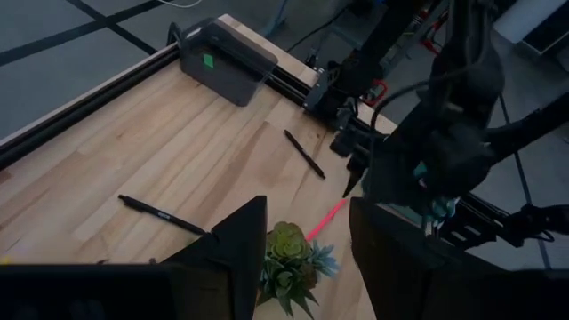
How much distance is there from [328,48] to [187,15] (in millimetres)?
1254

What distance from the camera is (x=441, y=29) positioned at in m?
4.258

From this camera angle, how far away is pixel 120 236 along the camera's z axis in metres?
0.412

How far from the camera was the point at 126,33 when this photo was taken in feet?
6.142

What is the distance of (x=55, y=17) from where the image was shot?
1.702m

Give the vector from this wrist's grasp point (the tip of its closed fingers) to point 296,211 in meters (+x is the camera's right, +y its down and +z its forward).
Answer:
(0.010, 0.075, 0.452)

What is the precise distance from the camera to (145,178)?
0.476m

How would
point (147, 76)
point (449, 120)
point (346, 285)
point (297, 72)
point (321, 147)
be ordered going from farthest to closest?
1. point (297, 72)
2. point (321, 147)
3. point (147, 76)
4. point (346, 285)
5. point (449, 120)

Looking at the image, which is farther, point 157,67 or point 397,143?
point 157,67

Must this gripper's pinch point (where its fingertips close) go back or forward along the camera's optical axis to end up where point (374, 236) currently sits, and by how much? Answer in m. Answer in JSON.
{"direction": "back", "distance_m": 0.026}

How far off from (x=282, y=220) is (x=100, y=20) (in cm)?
205.2

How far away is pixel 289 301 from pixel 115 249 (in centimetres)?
25.3

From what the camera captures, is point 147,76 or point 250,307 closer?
point 250,307

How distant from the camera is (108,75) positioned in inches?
63.76

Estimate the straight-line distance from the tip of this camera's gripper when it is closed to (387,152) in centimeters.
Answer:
33.7

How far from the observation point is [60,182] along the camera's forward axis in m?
0.419

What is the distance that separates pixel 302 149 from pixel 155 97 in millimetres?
327

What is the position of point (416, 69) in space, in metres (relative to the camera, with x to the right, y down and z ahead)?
(1.600, -1.142, 3.519)

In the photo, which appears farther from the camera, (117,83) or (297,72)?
(297,72)

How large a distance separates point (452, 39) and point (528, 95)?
215.79 inches

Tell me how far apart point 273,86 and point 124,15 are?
1.809m

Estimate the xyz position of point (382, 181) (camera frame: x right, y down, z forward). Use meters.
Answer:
(0.133, 0.026, 0.398)

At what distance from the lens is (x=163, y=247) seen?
428 millimetres

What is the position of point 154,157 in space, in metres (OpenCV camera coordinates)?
(-0.231, -0.009, 0.502)

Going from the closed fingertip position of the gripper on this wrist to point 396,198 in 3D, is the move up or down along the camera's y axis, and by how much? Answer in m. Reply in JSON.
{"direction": "down", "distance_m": 0.030}

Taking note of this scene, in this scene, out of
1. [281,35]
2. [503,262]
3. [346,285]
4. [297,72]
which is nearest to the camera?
[346,285]

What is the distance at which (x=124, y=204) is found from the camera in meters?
0.438
